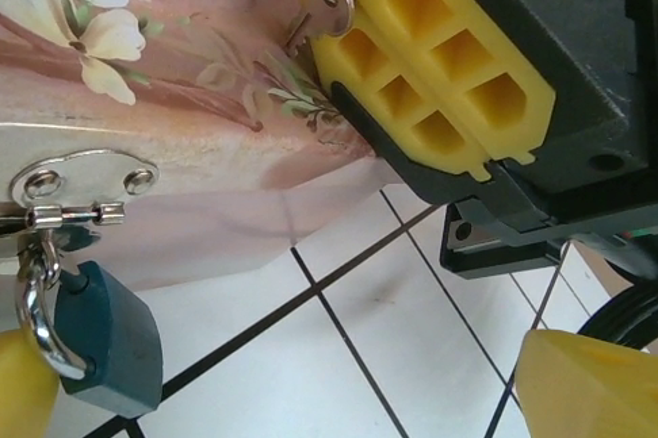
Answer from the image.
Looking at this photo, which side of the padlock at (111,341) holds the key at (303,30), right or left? right
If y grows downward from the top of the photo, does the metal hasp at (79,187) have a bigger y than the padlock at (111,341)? no
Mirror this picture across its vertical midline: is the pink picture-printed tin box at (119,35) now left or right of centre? right
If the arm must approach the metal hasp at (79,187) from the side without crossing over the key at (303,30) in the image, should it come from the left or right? left
